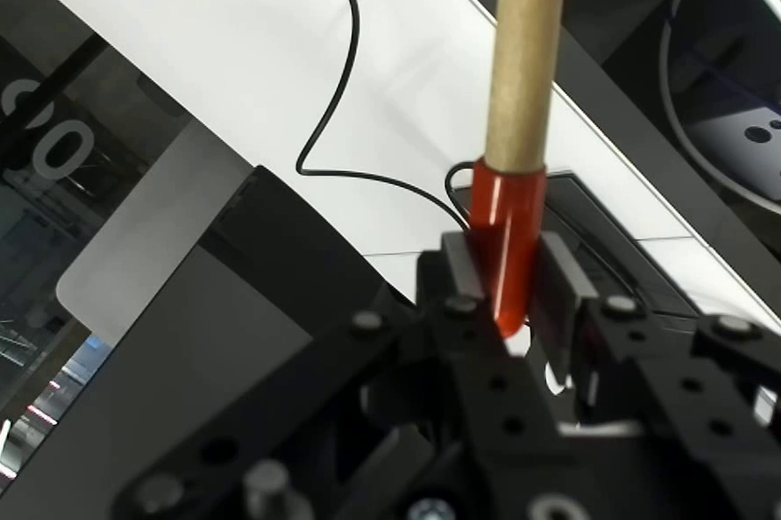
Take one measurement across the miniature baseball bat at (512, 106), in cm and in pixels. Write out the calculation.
True size ≈ 1.4 cm
Edges: (489, 104), (549, 111)
Size in pixels = √((549 − 489)² + (111 − 104)²) = 60 px
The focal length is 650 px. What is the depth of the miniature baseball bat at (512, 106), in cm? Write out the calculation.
Depth = focal length × true size / size in pixels = 650 × 1.4 / 60 = 15.2 cm
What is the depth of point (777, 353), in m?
0.12
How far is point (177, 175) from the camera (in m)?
1.37
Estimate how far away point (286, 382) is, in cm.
10.2
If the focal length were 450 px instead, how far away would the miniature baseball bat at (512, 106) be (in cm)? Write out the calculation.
Depth = focal length × true size / size in pixels = 450 × 1.4 / 60 = 10.5 cm
